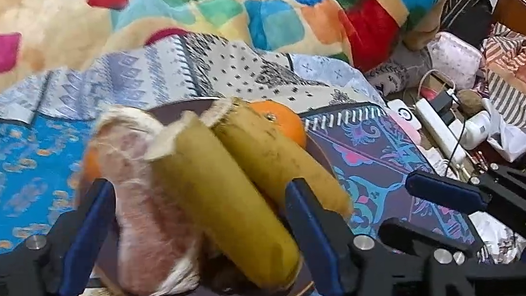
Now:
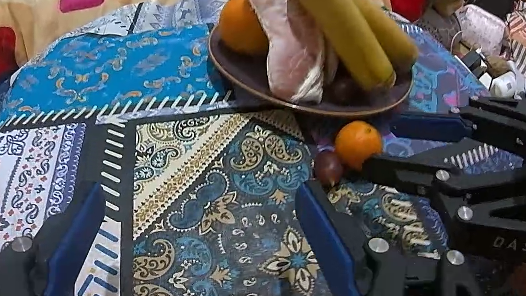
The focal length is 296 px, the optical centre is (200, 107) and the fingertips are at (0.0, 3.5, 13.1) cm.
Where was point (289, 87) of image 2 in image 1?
[147, 286]
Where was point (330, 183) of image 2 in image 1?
out of view
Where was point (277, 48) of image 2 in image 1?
[131, 241]
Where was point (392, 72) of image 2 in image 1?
[298, 260]
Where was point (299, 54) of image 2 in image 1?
[161, 250]
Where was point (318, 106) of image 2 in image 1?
out of view
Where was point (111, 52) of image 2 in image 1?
out of view
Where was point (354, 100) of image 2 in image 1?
[241, 288]
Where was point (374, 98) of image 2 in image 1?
[267, 288]
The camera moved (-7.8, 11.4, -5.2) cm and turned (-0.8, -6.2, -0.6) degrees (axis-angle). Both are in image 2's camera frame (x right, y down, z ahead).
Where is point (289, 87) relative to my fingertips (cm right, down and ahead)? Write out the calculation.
In image 1: (147, 286)
Lens distortion: too large to triangulate
Estimated depth ≈ 19.9 cm
Right of the camera ≈ 6.2 cm
Down from the camera ≈ -1.4 cm
From the fingertips = (right, down, depth) − fingertips = (6.2, -1.4, 19.9) − (0.0, 3.5, 13.1) = (6.2, -4.9, 6.8) cm
Would the fingertips close on that exact spot? no
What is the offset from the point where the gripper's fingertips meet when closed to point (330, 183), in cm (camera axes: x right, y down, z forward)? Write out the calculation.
In image 1: out of view, so can't triangulate
Estimated depth ≈ 16.3 cm
Right of the camera ≈ 7.8 cm
Down from the camera ≈ 4.6 cm
From the fingertips = (right, down, depth) − fingertips = (7.8, 4.6, 16.3) − (0.0, 3.5, 13.1) = (7.8, 1.1, 3.2) cm
Would the fingertips close on that exact spot? no
